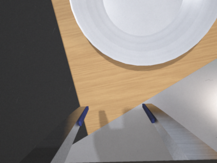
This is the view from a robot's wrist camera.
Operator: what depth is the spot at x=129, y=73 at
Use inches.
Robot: 8.3
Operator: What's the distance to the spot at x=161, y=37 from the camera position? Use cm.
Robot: 19.2
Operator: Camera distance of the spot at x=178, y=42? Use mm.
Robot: 184
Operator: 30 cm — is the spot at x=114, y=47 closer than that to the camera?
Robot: Yep
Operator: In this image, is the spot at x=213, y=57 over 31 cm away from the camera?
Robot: Nope
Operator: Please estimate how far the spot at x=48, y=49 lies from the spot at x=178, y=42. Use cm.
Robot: 80.4
